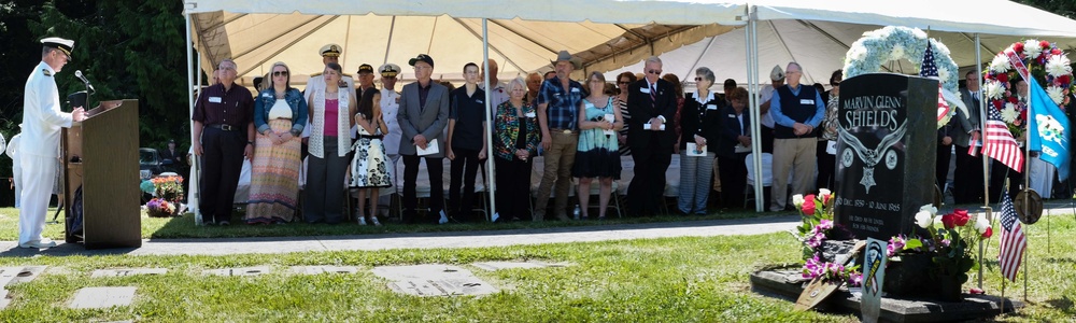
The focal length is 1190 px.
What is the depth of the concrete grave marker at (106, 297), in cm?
643.0
